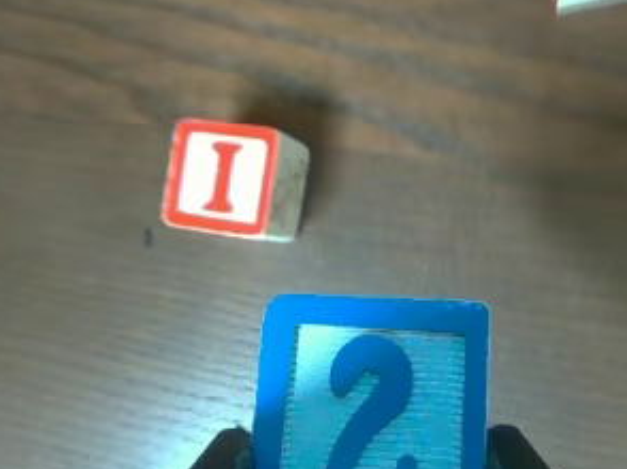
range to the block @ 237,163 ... 7 inches
